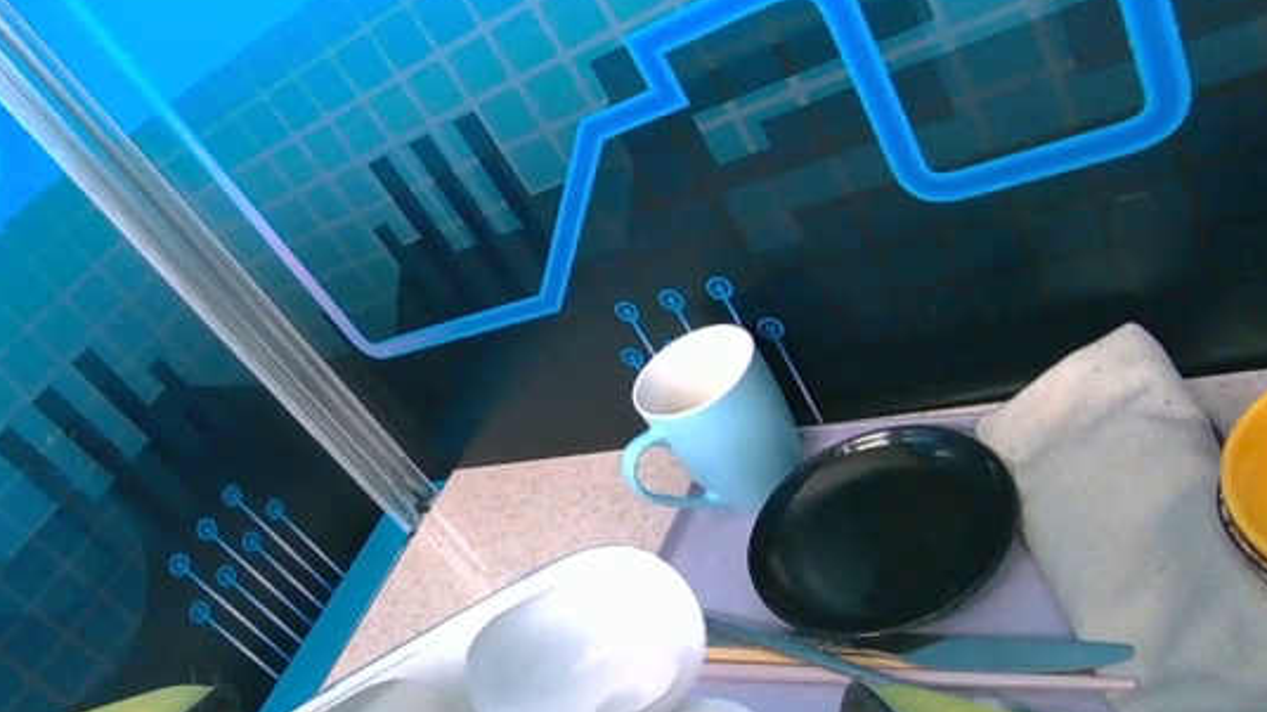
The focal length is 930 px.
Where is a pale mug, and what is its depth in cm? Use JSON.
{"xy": [712, 403], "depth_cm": 54.3}
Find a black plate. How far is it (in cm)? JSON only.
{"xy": [889, 523], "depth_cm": 52.1}
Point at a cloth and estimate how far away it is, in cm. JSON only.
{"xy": [1105, 441], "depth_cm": 45.2}
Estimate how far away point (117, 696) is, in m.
0.701
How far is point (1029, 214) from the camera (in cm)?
48.0
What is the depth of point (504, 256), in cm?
66.2
